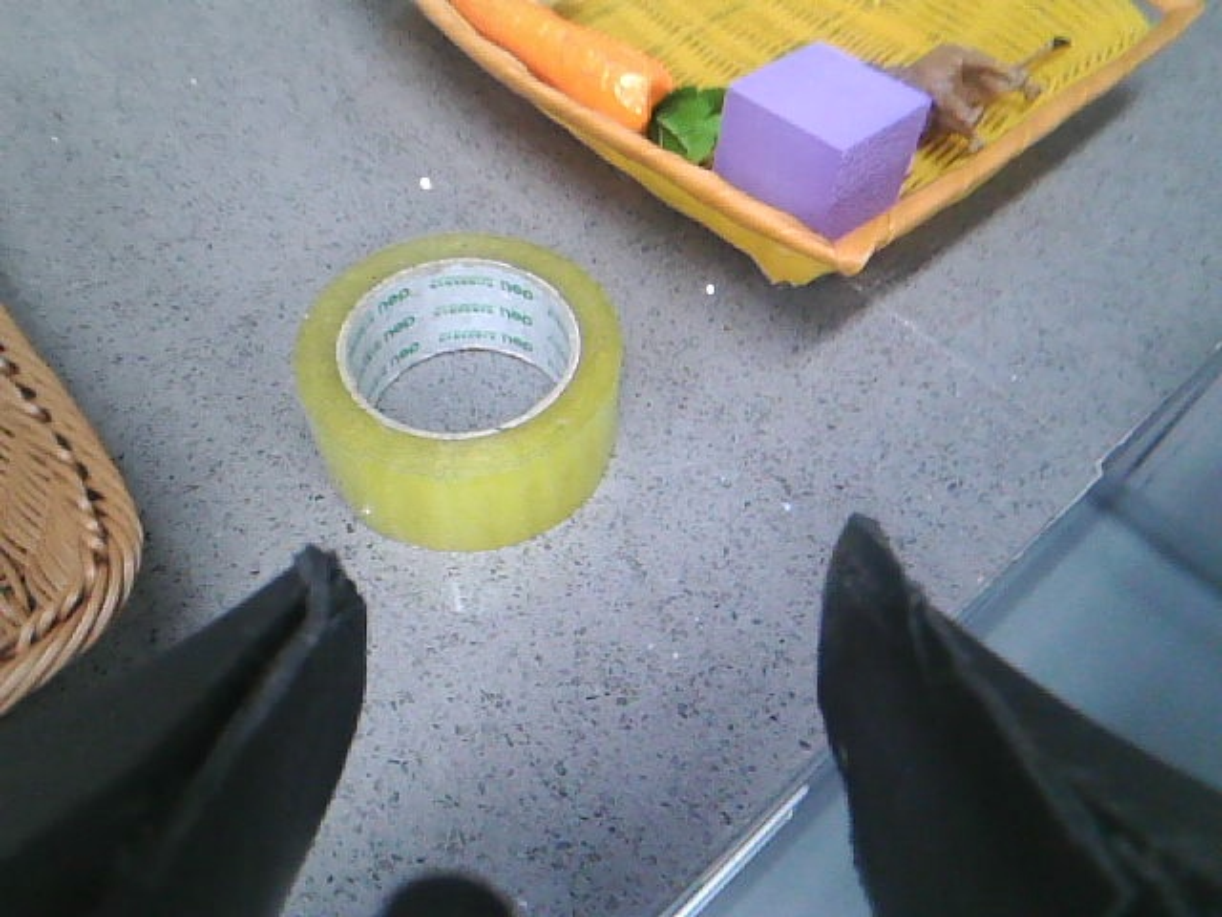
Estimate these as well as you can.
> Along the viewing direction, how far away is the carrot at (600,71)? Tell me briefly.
Relative to the camera, the carrot at (600,71) sits at a depth of 427 mm.
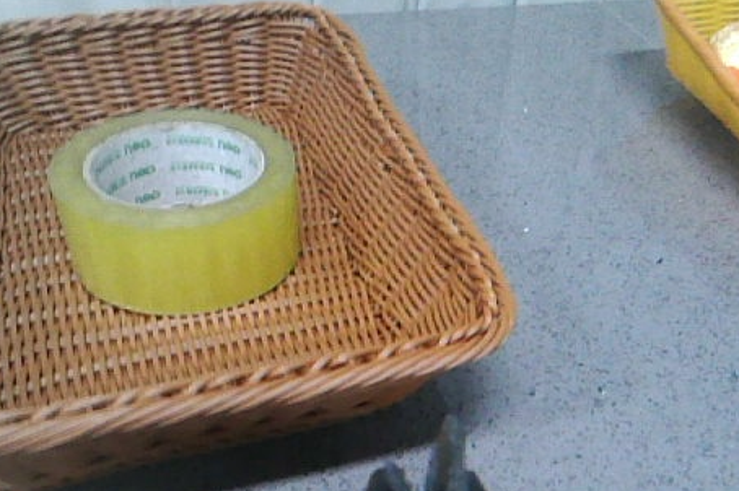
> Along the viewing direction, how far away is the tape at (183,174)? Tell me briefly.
Relative to the camera, the tape at (183,174) sits at a depth of 420 mm.
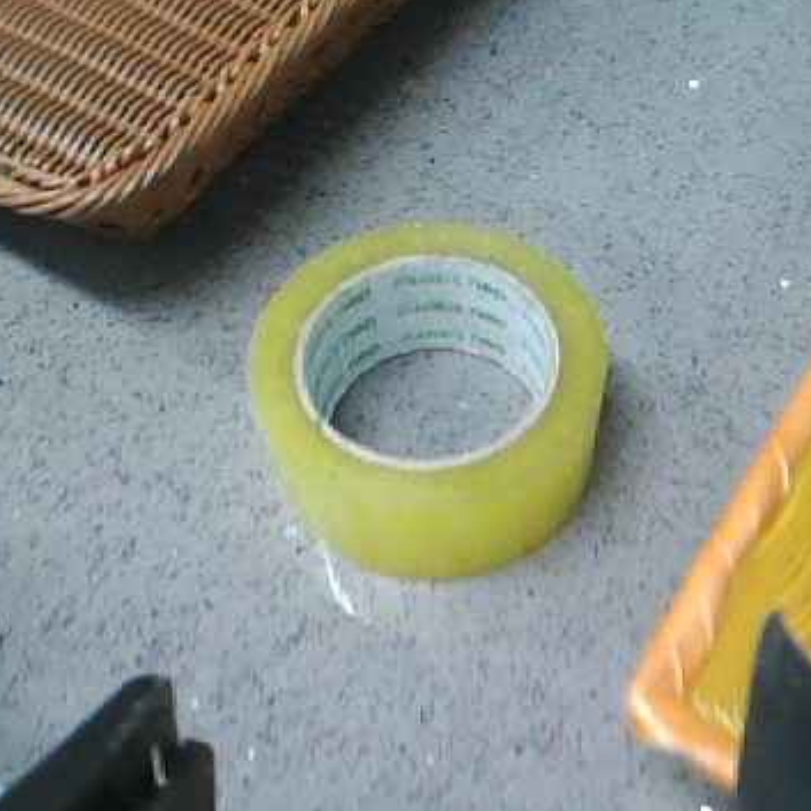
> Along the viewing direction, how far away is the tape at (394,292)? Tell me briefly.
Relative to the camera, the tape at (394,292) sits at a depth of 379 mm.
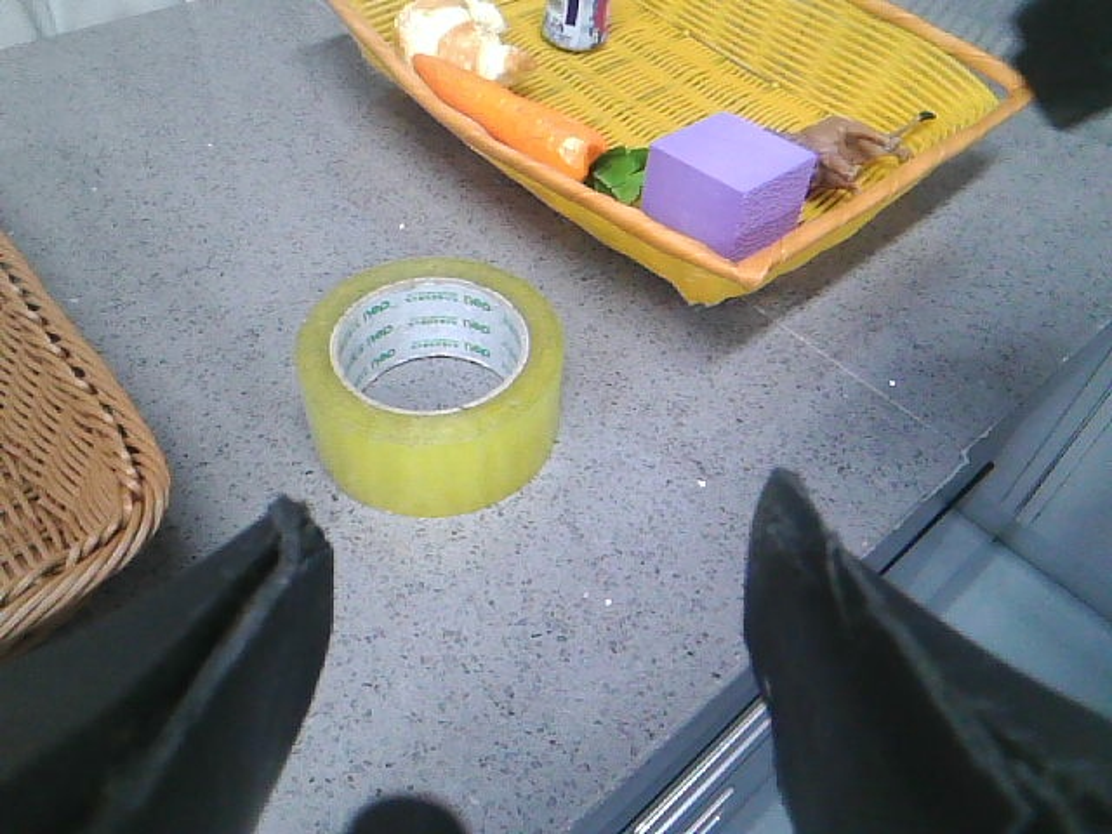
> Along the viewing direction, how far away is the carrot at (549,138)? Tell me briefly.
Relative to the camera, the carrot at (549,138) sits at a depth of 473 mm.
